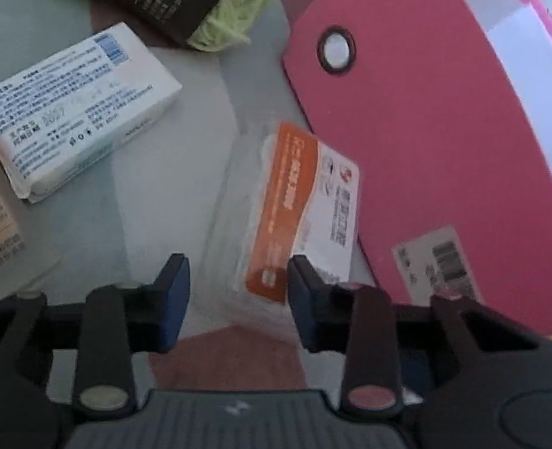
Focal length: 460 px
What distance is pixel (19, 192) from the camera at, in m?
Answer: Approximately 0.139 meters
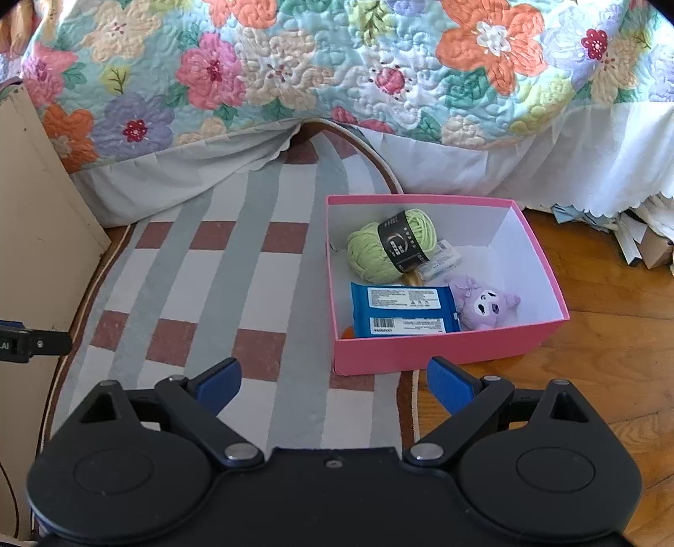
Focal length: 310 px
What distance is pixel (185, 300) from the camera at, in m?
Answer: Approximately 0.444 meters
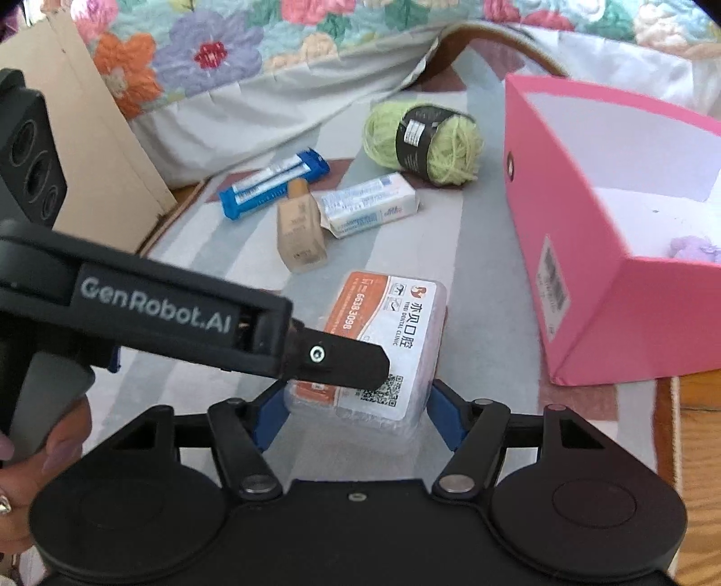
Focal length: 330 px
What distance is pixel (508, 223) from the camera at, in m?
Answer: Approximately 0.253 meters
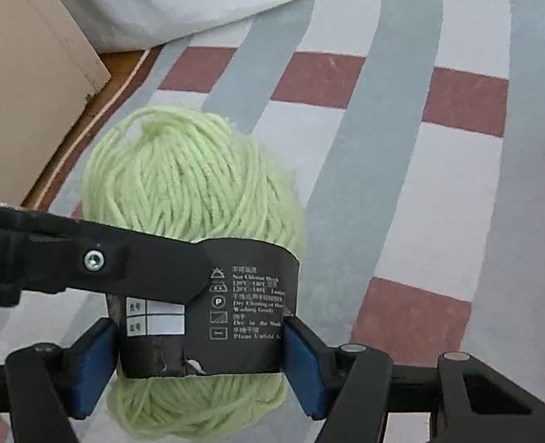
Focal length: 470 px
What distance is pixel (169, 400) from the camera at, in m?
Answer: Approximately 0.125 meters
